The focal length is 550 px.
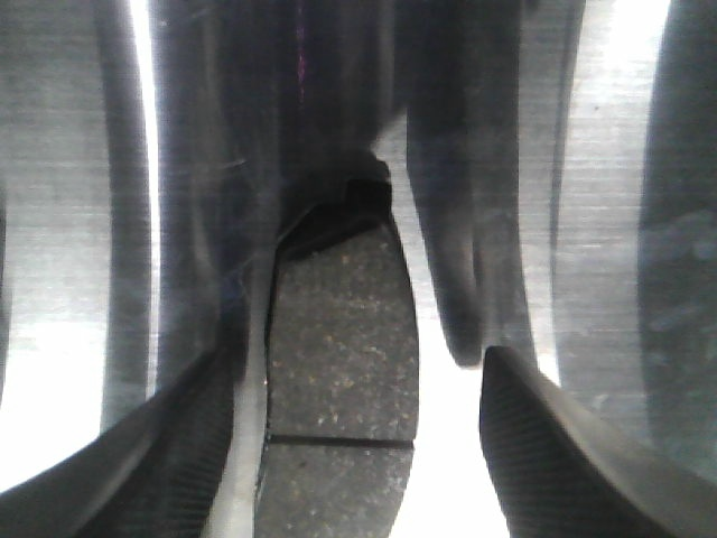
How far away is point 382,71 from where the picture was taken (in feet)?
0.370

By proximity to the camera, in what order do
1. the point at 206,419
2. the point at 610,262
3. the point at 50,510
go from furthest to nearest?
the point at 610,262 > the point at 206,419 > the point at 50,510

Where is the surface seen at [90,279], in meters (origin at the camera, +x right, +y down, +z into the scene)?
(-0.061, 0.007, 0.125)

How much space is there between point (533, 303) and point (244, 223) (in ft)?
0.227

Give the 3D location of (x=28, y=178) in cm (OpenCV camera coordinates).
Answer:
(-7.0, -1.5, 11.7)

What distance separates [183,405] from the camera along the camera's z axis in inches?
3.71

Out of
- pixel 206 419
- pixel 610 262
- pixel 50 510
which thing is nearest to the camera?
pixel 50 510

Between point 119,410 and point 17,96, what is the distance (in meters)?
0.075

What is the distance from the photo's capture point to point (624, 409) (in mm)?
141

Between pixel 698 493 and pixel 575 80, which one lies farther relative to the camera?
pixel 575 80

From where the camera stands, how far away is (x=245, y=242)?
0.123m

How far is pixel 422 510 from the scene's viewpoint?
0.149 meters

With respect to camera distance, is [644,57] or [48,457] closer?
[644,57]

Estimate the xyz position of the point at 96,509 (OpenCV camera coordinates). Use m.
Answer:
(-0.030, 0.030, 0.064)

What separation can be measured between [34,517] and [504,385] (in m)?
0.078

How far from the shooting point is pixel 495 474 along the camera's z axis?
4.40 inches

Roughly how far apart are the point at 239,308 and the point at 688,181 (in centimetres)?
10.4

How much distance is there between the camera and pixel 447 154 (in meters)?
0.119

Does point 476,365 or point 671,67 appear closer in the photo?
point 671,67

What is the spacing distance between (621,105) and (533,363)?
6.2 cm

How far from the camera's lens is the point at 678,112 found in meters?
0.118

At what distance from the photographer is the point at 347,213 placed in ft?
0.377

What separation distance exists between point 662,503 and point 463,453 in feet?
0.272
